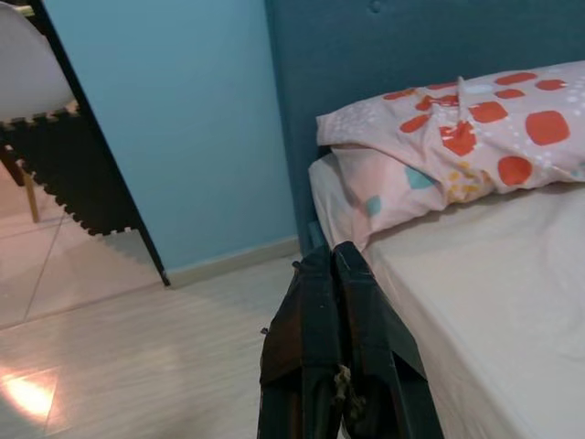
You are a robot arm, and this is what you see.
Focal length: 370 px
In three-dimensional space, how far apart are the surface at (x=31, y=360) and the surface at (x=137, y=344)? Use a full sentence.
Going straight from the surface at (x=31, y=360) to the surface at (x=137, y=344) covers 285 millimeters.
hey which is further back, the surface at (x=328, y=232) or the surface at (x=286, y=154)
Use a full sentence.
Between the surface at (x=328, y=232) and the surface at (x=286, y=154), the more distant from the lens is the surface at (x=286, y=154).
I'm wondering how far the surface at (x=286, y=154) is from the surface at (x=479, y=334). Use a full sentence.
distance from the surface at (x=479, y=334) to the surface at (x=286, y=154) is roughly 668 millimeters
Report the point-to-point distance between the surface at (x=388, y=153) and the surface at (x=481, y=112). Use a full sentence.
The distance from the surface at (x=388, y=153) to the surface at (x=481, y=112) is 167 millimeters.
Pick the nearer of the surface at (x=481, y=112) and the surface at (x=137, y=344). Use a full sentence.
Looking at the surface at (x=481, y=112) and the surface at (x=137, y=344), the camera sits closer to the surface at (x=481, y=112).
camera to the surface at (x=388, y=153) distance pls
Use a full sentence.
The distance between the camera and the surface at (x=388, y=153) comes out to 600 millimeters.
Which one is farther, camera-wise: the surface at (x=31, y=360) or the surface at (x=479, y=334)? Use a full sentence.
Looking at the surface at (x=31, y=360) and the surface at (x=479, y=334), the one further back is the surface at (x=31, y=360).
